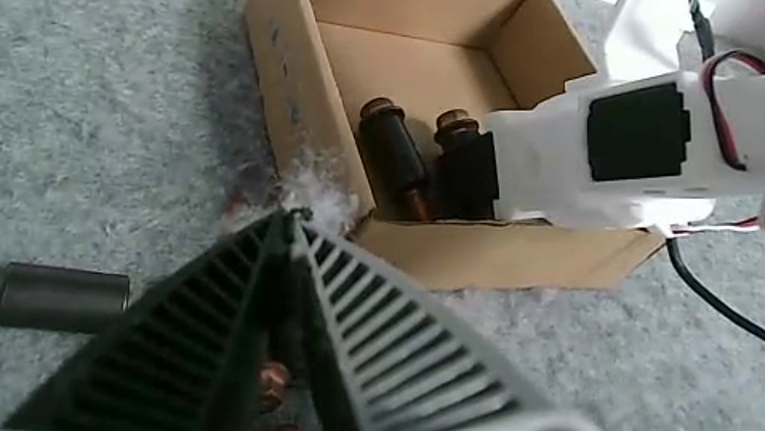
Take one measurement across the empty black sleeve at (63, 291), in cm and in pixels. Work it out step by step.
Real span ≈ 1.7 cm
Edge pixels: (59, 331), (66, 268)
Span in pixels = √((66 − 59)² + (331 − 268)²) = 63 px
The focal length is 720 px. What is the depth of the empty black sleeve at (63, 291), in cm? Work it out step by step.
Depth = focal length × real span ÷ span in pixels = 720 × 1.7 ÷ 63 = 19.4 cm
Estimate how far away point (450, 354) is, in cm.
8.9
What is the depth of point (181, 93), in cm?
29.7
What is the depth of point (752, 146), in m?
0.188
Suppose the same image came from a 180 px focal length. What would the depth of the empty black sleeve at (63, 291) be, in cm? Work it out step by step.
Depth = focal length × real span ÷ span in pixels = 180 × 1.7 ÷ 63 = 4.9 cm
